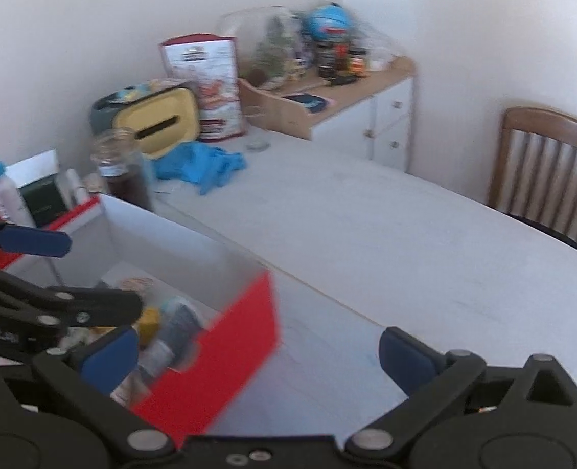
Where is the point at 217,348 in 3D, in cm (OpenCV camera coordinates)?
(-5.5, 9.0, 28.8)

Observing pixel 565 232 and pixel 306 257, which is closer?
pixel 306 257

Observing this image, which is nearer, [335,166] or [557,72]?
[335,166]

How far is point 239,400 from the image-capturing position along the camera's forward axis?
13.24 inches

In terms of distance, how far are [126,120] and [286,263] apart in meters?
0.397

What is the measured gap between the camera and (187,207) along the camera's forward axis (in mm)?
600

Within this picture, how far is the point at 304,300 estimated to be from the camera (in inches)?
17.11

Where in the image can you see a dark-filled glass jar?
(124, 174)

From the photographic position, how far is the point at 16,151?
61.7cm

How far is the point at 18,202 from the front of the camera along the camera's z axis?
0.505 m

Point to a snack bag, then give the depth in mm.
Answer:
(203, 82), 713 mm

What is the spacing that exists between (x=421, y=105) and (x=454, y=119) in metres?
0.122

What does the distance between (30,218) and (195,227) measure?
299 millimetres

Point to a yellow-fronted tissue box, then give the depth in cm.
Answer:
(162, 126), 68.3 cm

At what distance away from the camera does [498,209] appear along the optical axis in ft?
3.544

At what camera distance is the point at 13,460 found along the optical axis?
0.039m

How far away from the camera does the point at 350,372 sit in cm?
35.6

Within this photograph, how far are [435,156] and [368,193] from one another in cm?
77.6

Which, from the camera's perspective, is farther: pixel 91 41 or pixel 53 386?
pixel 91 41

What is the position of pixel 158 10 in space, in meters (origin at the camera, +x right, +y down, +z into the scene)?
(-0.295, -0.526, 0.742)

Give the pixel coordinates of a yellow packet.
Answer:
(149,320)
